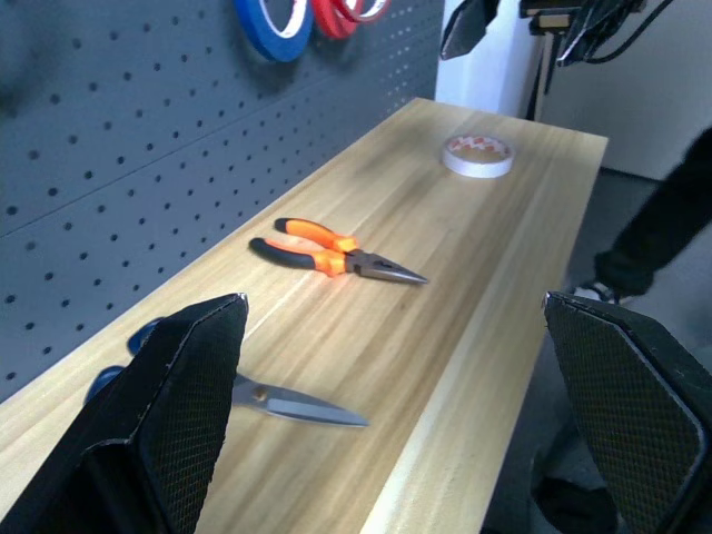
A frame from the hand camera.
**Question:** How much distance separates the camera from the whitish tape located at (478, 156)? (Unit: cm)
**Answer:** It's 51.6 centimeters away.

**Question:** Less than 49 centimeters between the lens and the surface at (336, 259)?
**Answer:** yep

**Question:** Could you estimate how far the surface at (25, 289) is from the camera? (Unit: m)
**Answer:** Its depth is about 0.273 meters.

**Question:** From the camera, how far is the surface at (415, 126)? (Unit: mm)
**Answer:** I'd estimate 611 millimeters.

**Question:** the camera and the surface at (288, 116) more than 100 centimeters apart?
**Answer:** nope

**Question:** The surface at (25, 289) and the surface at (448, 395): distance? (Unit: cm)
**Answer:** Around 28.0 centimeters.

